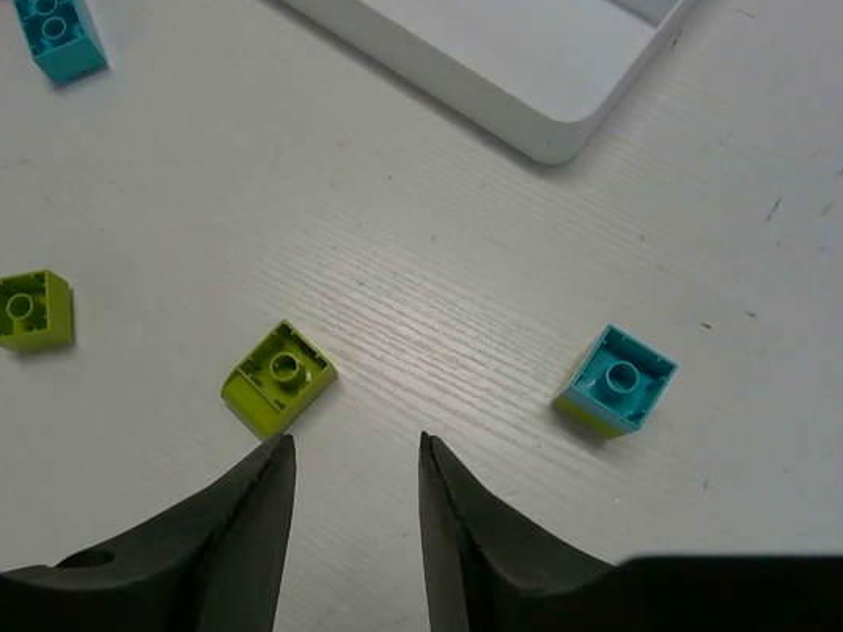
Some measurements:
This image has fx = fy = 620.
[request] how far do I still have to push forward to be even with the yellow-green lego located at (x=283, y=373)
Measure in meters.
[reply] 0.104 m.
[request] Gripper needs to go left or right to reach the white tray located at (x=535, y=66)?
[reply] Right.
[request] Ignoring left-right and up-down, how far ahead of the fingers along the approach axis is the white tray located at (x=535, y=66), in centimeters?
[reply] 24.7 cm.
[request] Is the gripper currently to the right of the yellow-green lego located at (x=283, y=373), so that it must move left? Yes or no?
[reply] Yes.
